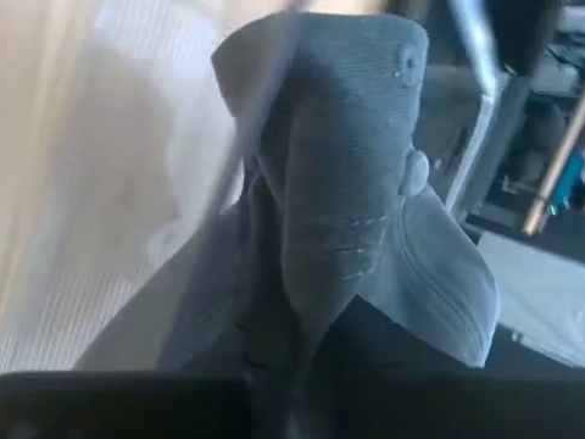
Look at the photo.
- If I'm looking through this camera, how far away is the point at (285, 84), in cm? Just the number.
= 7.6
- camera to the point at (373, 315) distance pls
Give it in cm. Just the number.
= 7.9
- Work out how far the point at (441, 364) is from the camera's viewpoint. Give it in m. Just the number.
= 0.062
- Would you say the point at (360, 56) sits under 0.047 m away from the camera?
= No
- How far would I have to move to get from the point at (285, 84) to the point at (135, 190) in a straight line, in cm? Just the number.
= 12.1
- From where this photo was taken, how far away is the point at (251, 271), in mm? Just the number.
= 88
